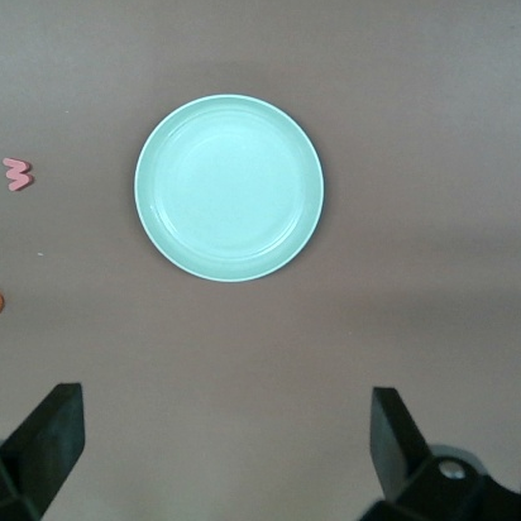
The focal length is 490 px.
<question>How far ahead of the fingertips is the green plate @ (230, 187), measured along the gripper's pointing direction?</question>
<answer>Approx. 378 millimeters</answer>
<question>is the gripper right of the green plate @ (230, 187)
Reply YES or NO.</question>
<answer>YES</answer>
